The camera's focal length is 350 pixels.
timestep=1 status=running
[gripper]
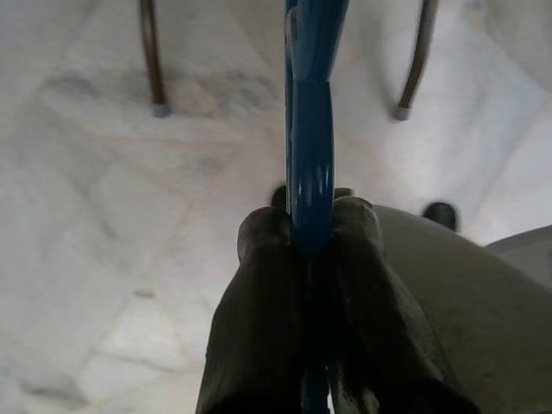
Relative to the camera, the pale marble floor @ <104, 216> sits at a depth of 57.4 cm.
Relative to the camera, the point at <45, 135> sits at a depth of 56.0 cm.
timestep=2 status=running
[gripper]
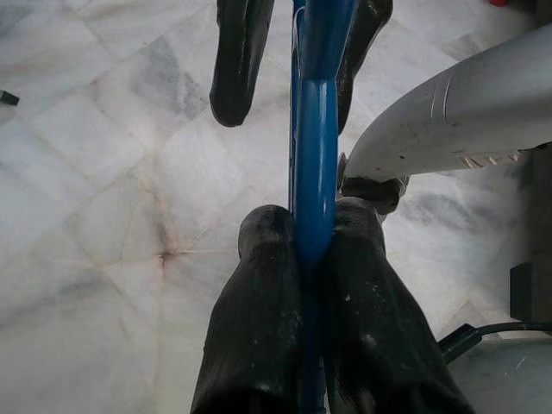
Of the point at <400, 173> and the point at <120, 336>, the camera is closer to the point at <400, 173>.
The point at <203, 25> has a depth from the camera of 94.2 cm.
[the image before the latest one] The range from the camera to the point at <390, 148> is 57.0 cm.
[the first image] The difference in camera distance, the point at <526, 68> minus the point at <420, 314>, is 50.0 cm.
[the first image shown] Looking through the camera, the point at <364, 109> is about 56.2 cm away.
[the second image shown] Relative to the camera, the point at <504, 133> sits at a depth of 29.2 cm.
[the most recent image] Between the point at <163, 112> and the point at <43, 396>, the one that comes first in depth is the point at <43, 396>.
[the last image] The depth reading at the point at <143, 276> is 76.0 cm.
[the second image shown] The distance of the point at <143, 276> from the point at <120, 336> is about 13.2 cm.
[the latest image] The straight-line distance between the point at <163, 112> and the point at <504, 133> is 77.1 cm.
